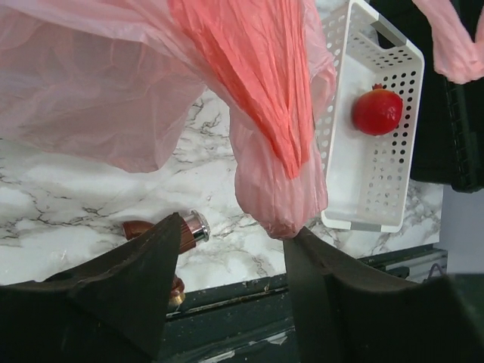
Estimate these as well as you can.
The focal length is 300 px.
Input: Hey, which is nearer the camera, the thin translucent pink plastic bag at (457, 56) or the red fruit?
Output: The thin translucent pink plastic bag.
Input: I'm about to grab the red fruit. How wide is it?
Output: 2.9 inches.
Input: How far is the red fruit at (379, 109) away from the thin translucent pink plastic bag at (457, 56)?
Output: 10.7 inches.
